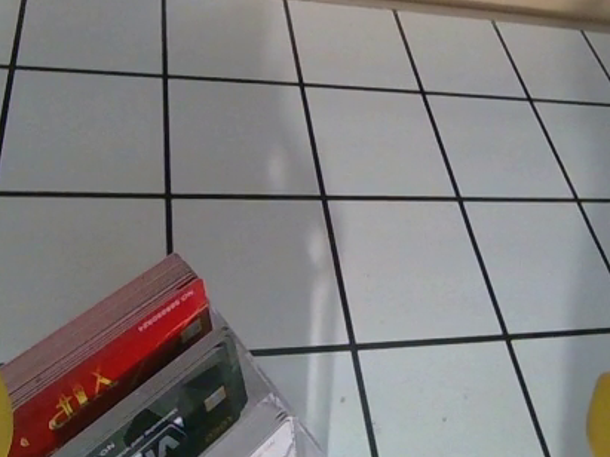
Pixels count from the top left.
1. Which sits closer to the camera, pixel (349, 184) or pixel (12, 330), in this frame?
pixel (12, 330)
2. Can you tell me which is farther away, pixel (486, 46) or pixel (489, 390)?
pixel (486, 46)
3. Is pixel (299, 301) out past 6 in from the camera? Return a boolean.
true
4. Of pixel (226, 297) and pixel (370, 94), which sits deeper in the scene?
pixel (370, 94)
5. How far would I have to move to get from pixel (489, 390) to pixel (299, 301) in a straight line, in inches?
5 in
